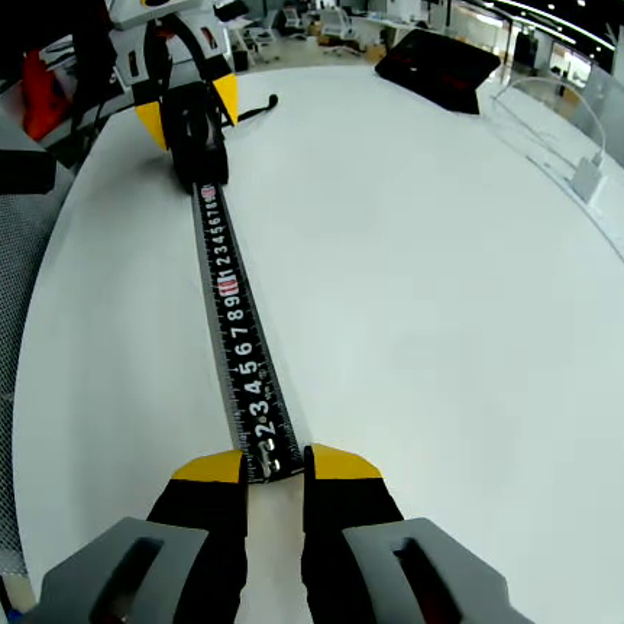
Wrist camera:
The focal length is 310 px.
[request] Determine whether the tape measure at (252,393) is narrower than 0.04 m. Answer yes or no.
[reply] yes
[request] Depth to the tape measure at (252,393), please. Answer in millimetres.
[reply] Approximately 133 mm.
